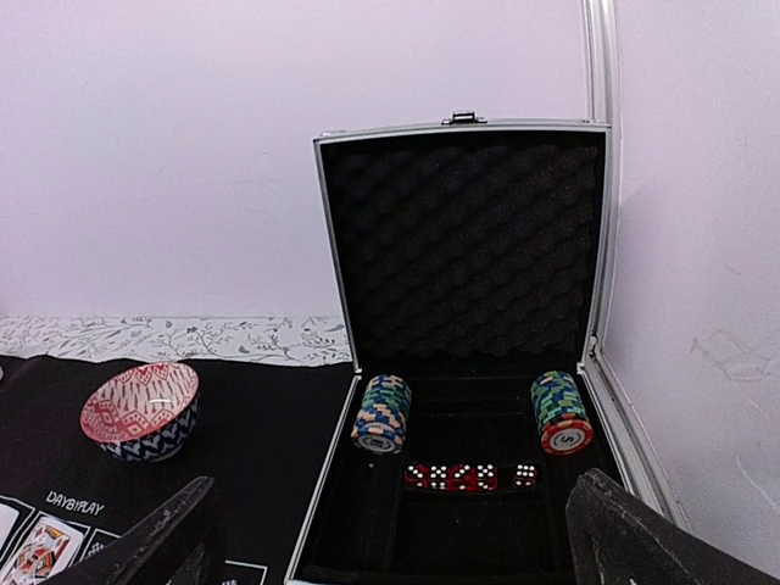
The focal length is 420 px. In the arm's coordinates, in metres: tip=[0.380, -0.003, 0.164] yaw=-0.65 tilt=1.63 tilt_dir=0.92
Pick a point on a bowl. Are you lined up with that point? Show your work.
Bowl: pixel (139, 417)
Spot straight below the gripper: below the picture
Gap right in the picture ≈ -0.259 m
Gap up in the picture ≈ 0.200 m
Picture right, in the arm's axes = (cos(yaw), sin(yaw)) = (cos(-0.65), sin(-0.65)) = (0.796, -0.605)
Picture up, in the arm's axes = (-sin(yaw), cos(yaw)) = (0.605, 0.796)
Move = gap right · picture right + gap up · picture up = -0.259 · (0.796, -0.605) + 0.200 · (0.605, 0.796) = (-0.085, 0.316) m
Goal = tip + move = (0.380, -0.003) + (-0.085, 0.316) = (0.295, 0.313) m
Distance to move = √((-0.085)² + 0.316²) = 0.327 m
Lined up (within 0.02 m)? 0.327 ≥ 0.02, so no
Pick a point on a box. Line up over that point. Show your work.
Box: pixel (464, 219)
Spot straight below the gripper: below the picture
Gap right in the picture ≈ 0.052 m
Gap up in the picture ≈ 0.221 m
Picture right, in the arm's axes = (cos(yaw), sin(yaw)) = (cos(-0.65), sin(-0.65)) = (0.796, -0.605)
Picture up, in the arm's axes = (-sin(yaw), cos(yaw)) = (0.605, 0.796)
Move = gap right · picture right + gap up · picture up = 0.052 · (0.796, -0.605) + 0.221 · (0.605, 0.796) = (0.175, 0.144) m
Goal = tip + move = (0.380, -0.003) + (0.175, 0.144) = (0.555, 0.141) m
Distance to move = √(0.175² + 0.144²) = 0.227 m
Lined up already (within 0.02 m)? 0.227 ≥ 0.02, so no
